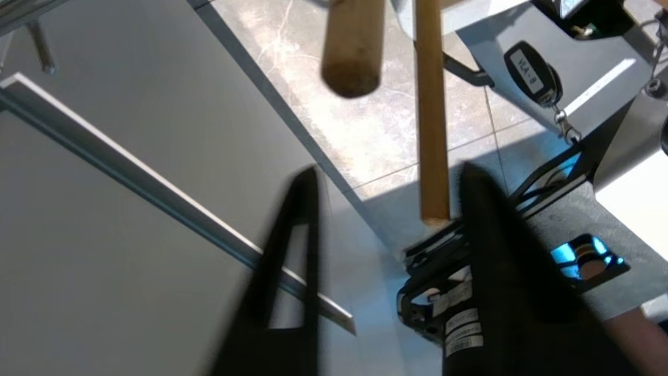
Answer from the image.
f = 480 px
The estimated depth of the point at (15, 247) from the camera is 291 mm.
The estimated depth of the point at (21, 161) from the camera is 322 mm.
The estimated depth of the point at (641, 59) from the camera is 666 mm.
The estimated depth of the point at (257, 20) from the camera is 866 mm.
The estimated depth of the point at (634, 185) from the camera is 312 mm.
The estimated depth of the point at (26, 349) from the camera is 268 mm.
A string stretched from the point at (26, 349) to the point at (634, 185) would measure 387 mm.
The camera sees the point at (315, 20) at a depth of 891 mm.
